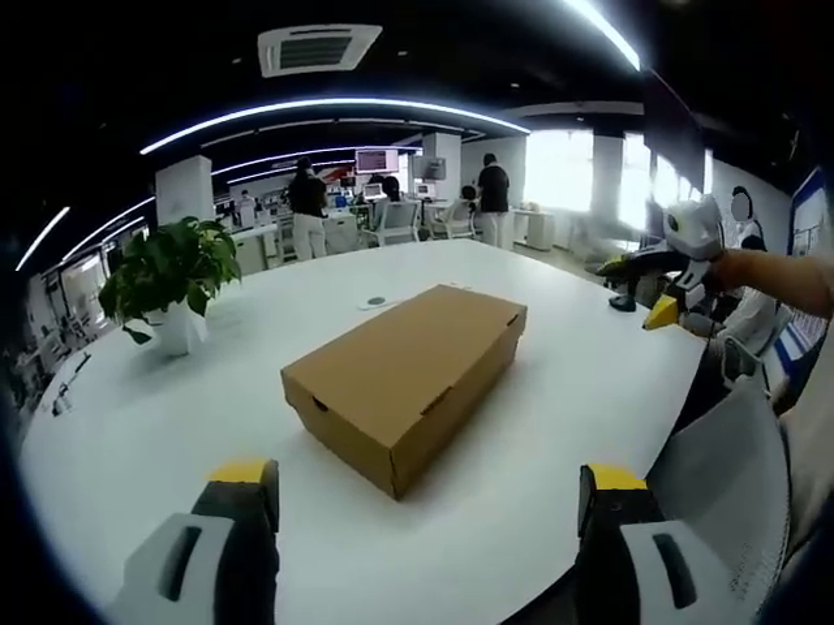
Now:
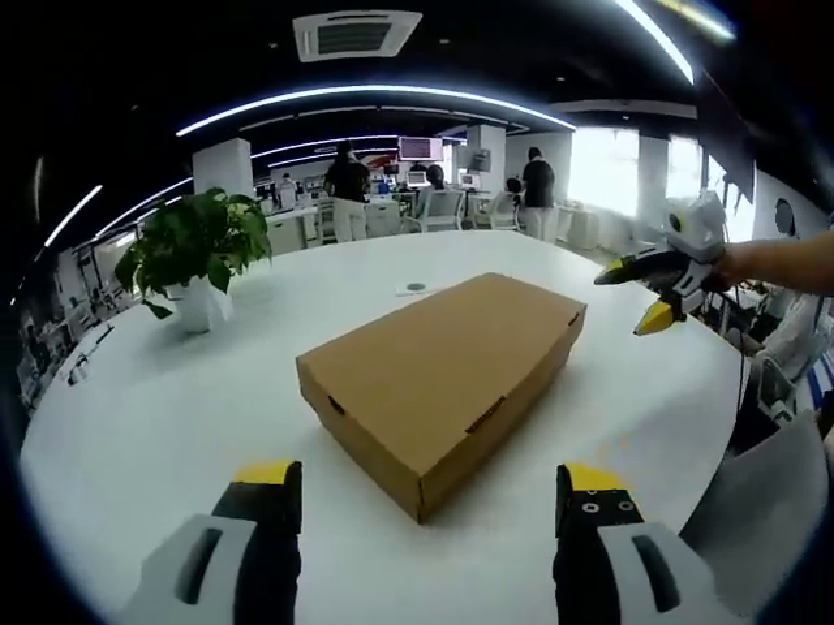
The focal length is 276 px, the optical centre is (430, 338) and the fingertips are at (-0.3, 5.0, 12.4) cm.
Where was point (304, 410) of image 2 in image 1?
[288, 417]
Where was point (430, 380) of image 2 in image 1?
[392, 378]
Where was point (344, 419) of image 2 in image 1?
[326, 416]
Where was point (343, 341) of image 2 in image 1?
[320, 353]
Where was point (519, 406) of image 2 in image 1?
[470, 395]
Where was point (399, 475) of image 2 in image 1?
[373, 456]
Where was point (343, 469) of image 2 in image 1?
[324, 464]
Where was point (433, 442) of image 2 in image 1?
[397, 422]
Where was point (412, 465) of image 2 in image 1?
[382, 441]
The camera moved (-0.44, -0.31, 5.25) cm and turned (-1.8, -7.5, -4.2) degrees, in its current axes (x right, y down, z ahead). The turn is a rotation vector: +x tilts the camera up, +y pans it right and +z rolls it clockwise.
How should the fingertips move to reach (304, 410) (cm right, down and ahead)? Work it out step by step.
In image 1: (288, 417)
Lens distortion: too large to triangulate
Estimated depth ≈ 28.5 cm
Right of the camera ≈ -14.5 cm
Down from the camera ≈ 8.3 cm
From the fingertips = (right, down, depth) − fingertips = (-14.5, 8.3, 28.5) − (-0.3, 5.0, 12.4) = (-14.2, 3.3, 16.1) cm
Would closing now pinch that exact spot? no
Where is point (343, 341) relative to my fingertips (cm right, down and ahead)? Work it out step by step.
In image 1: (320, 353)
Lens distortion: too large to triangulate
Estimated depth ≈ 23.5 cm
Right of the camera ≈ -7.7 cm
Down from the camera ≈ 0.3 cm
From the fingertips = (right, down, depth) − fingertips = (-7.7, 0.3, 23.5) − (-0.3, 5.0, 12.4) = (-7.4, -4.7, 11.1) cm
Would closing now pinch that exact spot? no
